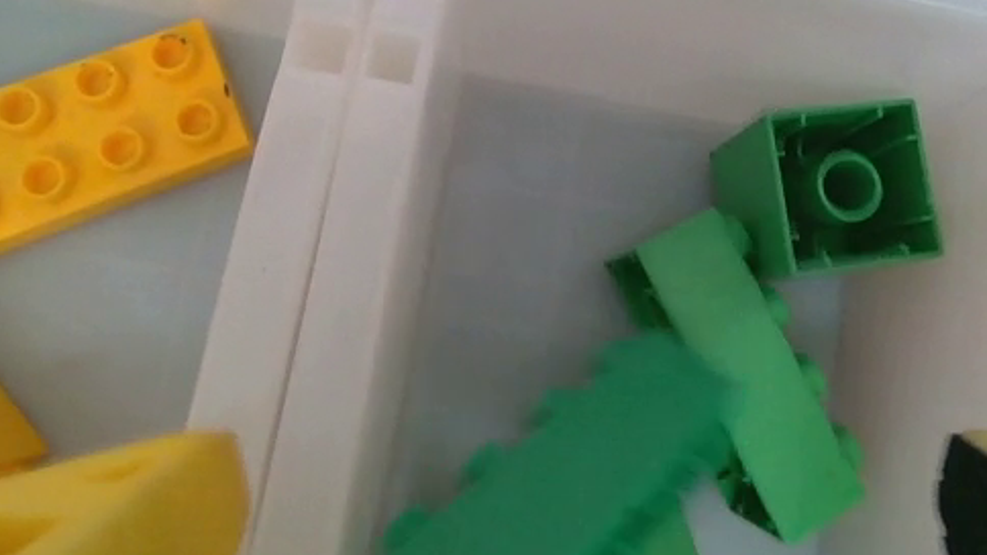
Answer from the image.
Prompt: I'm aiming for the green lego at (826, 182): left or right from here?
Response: Should be right.

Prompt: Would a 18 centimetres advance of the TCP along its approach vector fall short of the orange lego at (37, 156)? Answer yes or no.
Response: No

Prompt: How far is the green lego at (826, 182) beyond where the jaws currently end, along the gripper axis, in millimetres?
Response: Approx. 76 millimetres.

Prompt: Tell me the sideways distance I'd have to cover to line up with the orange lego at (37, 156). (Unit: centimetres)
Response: Should be 11.2 centimetres left.

